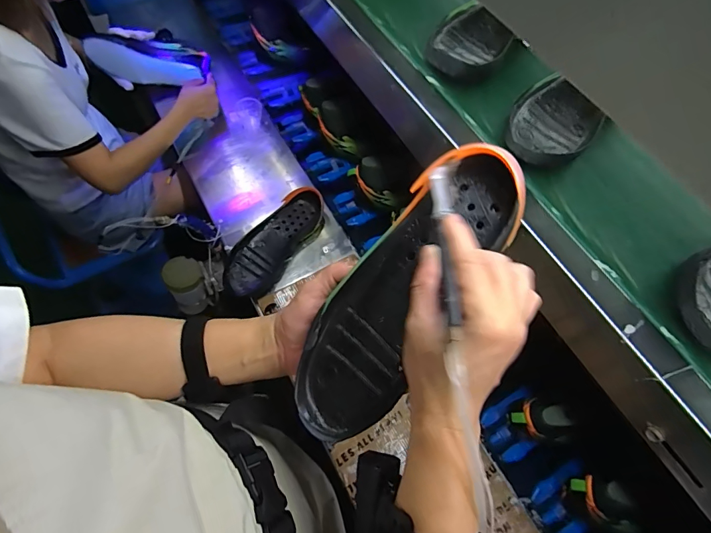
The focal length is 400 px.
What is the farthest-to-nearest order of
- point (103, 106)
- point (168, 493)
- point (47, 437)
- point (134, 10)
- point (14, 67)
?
1. point (134, 10)
2. point (103, 106)
3. point (14, 67)
4. point (168, 493)
5. point (47, 437)

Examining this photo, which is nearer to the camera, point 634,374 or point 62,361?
point 62,361

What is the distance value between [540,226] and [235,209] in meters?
0.632

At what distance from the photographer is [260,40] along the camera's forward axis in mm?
1010

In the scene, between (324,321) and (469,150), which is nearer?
(469,150)

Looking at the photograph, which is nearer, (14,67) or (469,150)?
(469,150)

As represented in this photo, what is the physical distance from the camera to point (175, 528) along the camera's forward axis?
0.795ft

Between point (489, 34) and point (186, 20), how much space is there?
1043 mm

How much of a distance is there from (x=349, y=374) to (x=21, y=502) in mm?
237

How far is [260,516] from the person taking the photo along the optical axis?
324 mm

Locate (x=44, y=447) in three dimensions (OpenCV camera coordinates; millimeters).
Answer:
(-158, 92, 205)

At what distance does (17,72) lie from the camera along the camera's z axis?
615 millimetres

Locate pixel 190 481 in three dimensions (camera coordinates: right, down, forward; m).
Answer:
(-0.115, 0.150, 0.281)

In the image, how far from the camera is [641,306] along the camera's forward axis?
388 millimetres

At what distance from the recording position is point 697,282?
0.384 metres

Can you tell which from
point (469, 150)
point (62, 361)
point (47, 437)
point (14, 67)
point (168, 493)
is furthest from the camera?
point (14, 67)

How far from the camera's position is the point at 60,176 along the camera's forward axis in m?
0.846

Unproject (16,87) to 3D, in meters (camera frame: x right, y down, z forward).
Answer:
(-0.524, -0.277, 0.624)

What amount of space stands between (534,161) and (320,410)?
1.120 ft

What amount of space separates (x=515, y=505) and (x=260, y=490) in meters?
0.472

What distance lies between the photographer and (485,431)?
2.311 ft

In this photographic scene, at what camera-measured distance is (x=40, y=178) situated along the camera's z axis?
831 millimetres

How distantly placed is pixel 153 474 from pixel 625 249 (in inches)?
18.20
